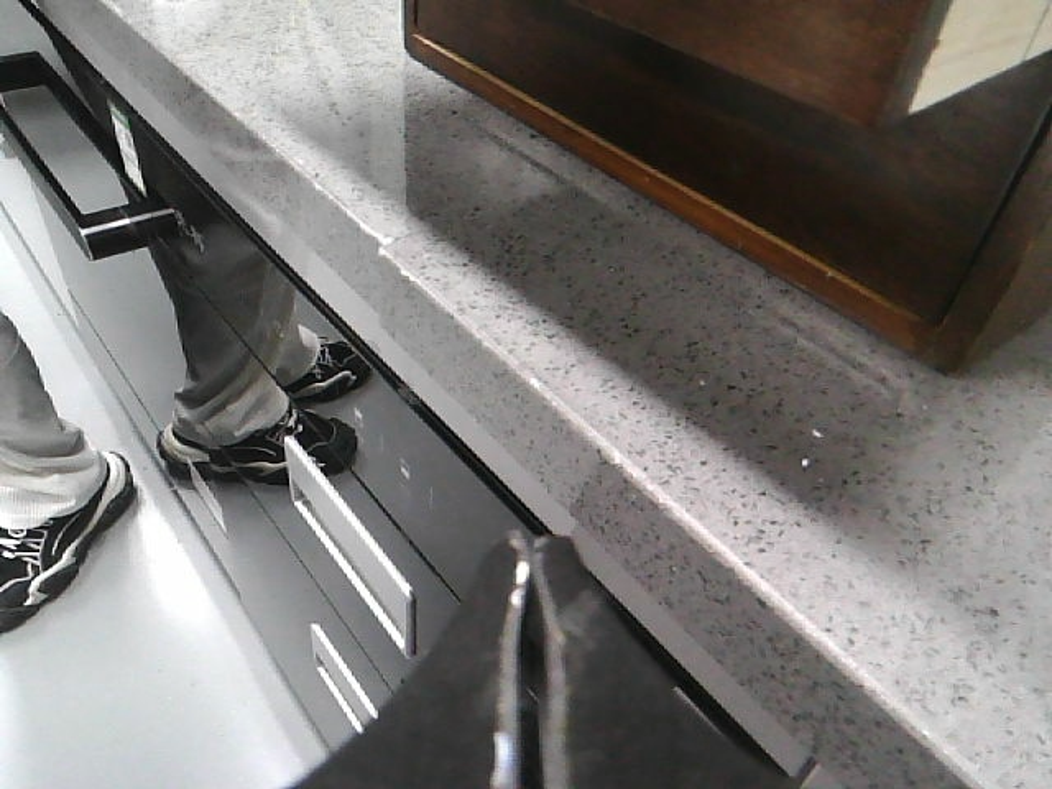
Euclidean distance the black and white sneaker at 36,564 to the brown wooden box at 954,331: 1220mm.
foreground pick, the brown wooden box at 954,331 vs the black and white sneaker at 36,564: The brown wooden box.
